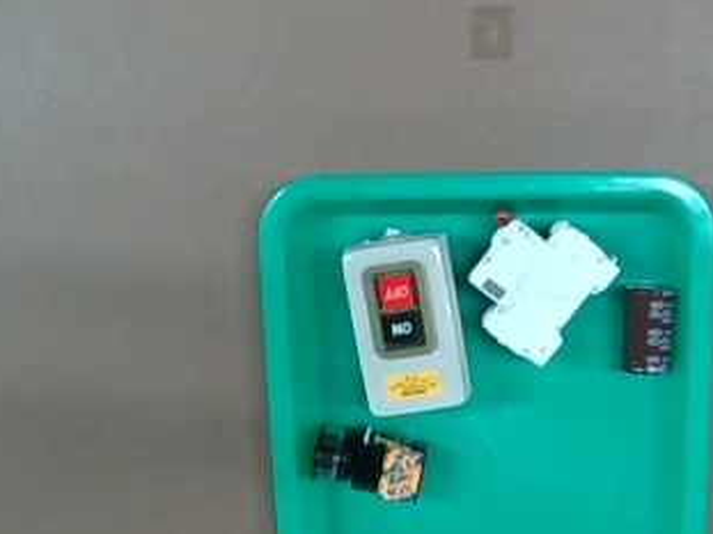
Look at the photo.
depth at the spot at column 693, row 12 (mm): 504
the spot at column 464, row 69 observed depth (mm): 529
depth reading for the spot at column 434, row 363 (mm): 499
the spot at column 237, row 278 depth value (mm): 564
